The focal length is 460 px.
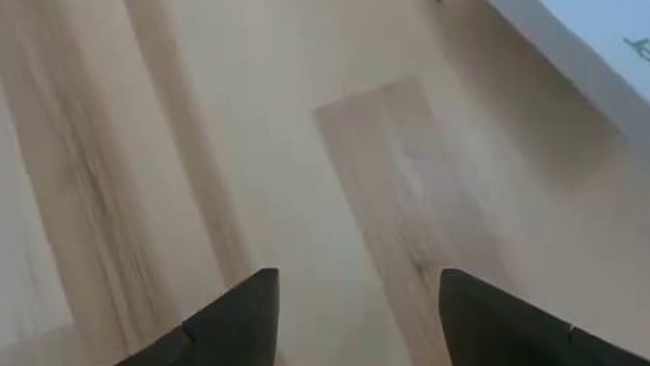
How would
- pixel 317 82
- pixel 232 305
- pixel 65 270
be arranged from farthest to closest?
pixel 317 82 > pixel 65 270 > pixel 232 305

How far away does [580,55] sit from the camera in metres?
0.128

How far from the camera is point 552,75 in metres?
0.161

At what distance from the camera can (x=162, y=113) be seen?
14.4cm

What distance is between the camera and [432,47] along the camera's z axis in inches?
6.23

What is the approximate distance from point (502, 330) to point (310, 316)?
0.069m

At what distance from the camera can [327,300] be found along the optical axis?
136 millimetres

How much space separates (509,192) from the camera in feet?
0.491

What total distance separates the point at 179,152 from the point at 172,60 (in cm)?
3.0

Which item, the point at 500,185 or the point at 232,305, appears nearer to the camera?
the point at 232,305

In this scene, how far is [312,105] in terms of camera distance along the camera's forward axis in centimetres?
14.9

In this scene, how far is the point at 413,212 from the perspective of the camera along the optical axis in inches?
5.71

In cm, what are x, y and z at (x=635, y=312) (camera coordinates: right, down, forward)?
(9.8, 4.1, 14.5)

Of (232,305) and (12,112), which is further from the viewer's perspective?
(12,112)

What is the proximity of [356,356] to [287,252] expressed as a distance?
3.7 cm

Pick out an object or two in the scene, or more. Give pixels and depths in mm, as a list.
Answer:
- white box (616,17): 126 mm

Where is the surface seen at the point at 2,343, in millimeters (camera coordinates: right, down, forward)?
(-90, 45, 124)
